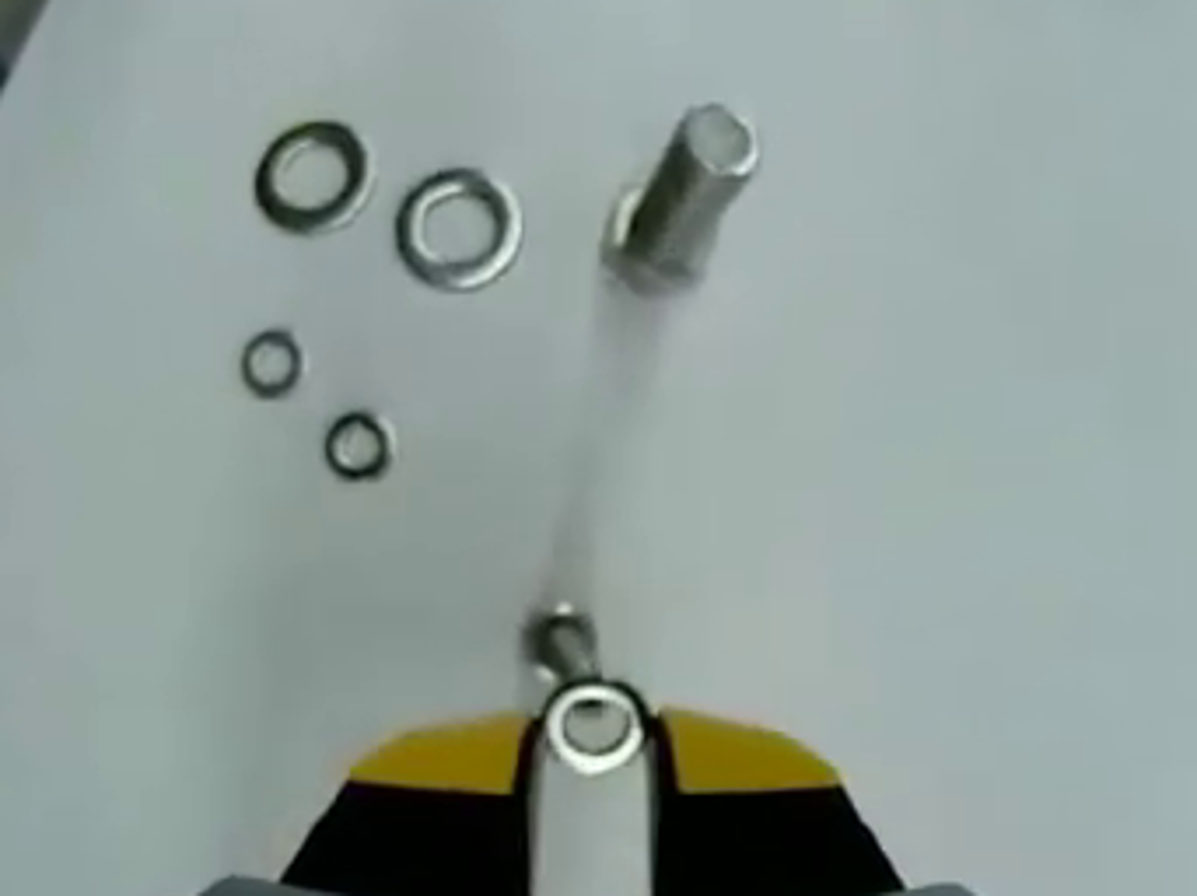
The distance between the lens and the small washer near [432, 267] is 7.9 inches.
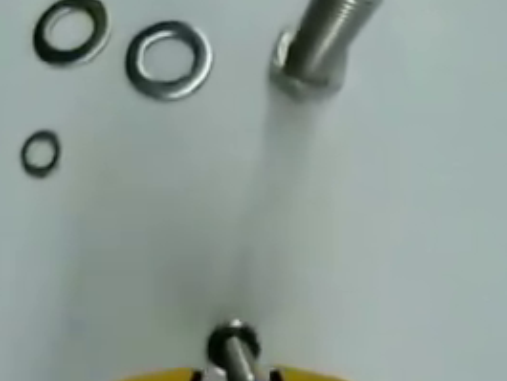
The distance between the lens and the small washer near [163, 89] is 6.1 inches.
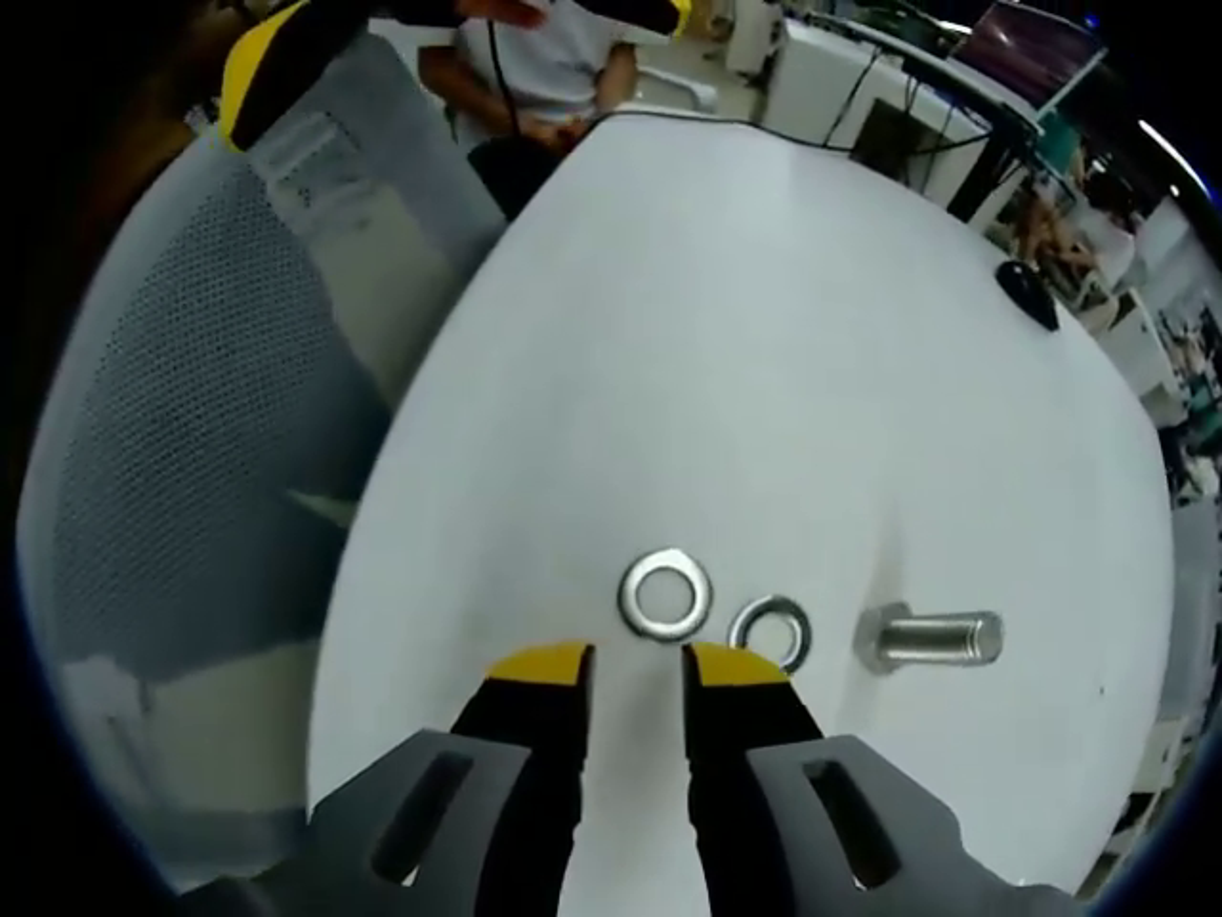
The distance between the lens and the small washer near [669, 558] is 5.9 inches.
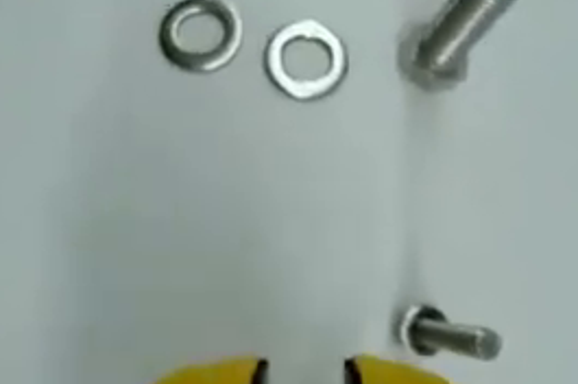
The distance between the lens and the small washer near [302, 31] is 7.6 inches.
